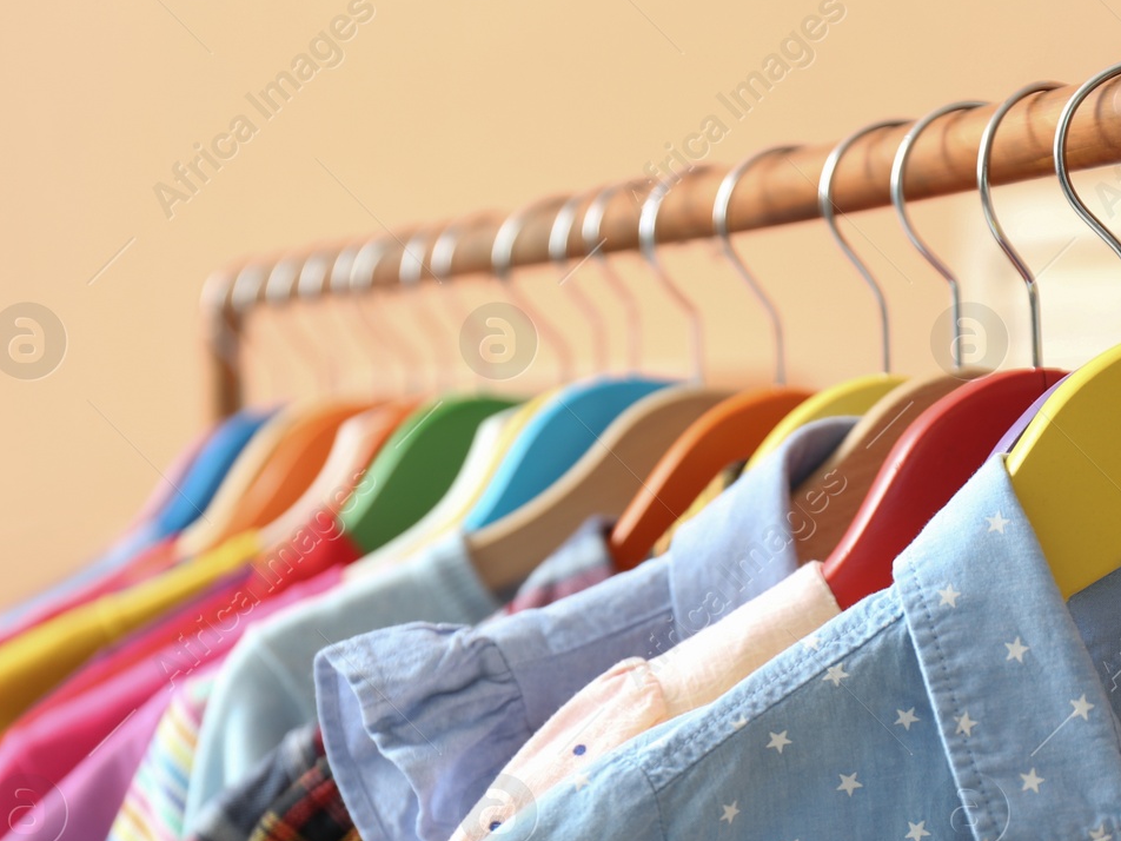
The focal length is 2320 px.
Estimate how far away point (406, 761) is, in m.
0.770
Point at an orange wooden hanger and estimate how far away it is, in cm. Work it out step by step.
Location: (712, 424)
Opposite edges: (627, 568), (791, 146)
Apparent size = sqrt((791 - 627)^2 + (568 - 146)^2) = 453 px
Actual size: about 18.0 cm
Distance = focal length * actual size / apparent size = 2320 * 18.0 / 453 = 92.2 cm
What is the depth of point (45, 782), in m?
0.934
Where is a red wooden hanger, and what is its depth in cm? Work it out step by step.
Location: (928, 438)
Opposite edges: (882, 589), (999, 113)
Apparent size = sqrt((999 - 882)^2 + (589 - 113)^2) = 490 px
Actual size: about 16.1 cm
Distance = focal length * actual size / apparent size = 2320 * 16.1 / 490 = 76.2 cm
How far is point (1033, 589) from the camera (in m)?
0.695
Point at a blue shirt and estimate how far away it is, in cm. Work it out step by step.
Location: (536, 662)
Opposite edges: (339, 787), (848, 429)
Apparent size = sqrt((848 - 339)^2 + (787 - 429)^2) = 622 px
Actual size: about 21.2 cm
Distance = focal length * actual size / apparent size = 2320 * 21.2 / 622 = 79.1 cm
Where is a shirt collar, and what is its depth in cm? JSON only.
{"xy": [1092, 769], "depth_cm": 69.5}
